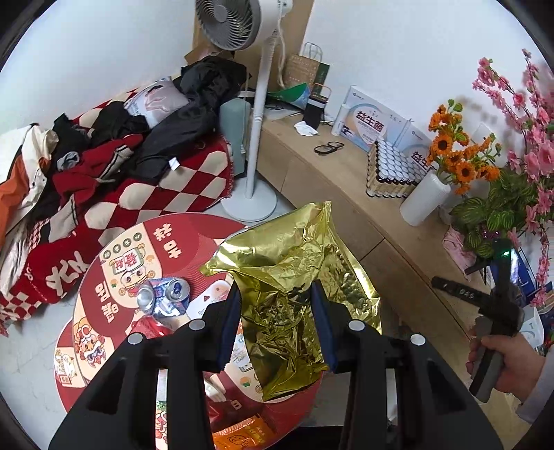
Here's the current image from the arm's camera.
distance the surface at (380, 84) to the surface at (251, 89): 56.8 cm.
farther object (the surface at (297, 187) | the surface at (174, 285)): The surface at (297, 187).
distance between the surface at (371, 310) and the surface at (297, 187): 73.6 cm.
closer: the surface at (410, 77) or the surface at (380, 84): The surface at (410, 77).
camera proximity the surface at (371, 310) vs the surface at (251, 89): The surface at (371, 310).
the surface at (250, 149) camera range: 85.6 cm.
